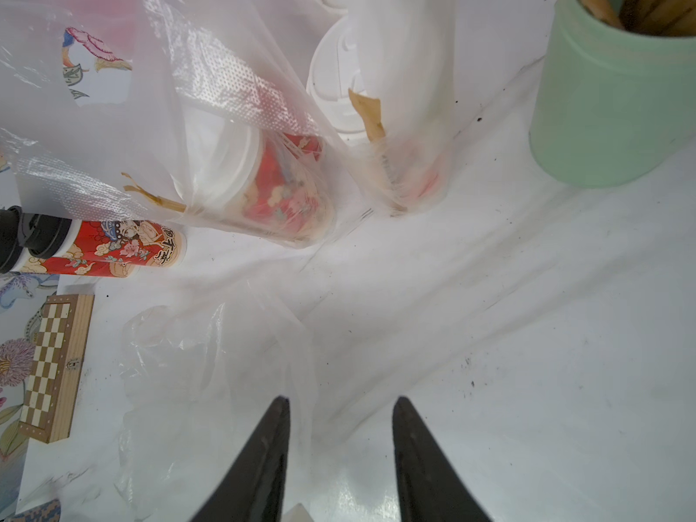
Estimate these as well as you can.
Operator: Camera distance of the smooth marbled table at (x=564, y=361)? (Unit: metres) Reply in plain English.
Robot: Depth: 0.255 meters.
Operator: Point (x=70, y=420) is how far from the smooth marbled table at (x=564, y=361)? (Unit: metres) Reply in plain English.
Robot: approx 0.765 meters
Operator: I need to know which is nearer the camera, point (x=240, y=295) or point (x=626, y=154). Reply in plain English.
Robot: Point (x=626, y=154), it seems.
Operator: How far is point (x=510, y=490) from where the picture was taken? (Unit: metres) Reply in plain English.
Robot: 0.256 meters, roughly.
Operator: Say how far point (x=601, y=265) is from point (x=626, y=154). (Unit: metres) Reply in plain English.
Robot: Just about 0.084 meters.
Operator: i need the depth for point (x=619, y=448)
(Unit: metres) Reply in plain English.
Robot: 0.234 meters from the camera.
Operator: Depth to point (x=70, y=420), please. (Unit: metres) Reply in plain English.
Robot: Roughly 0.525 meters from the viewpoint.
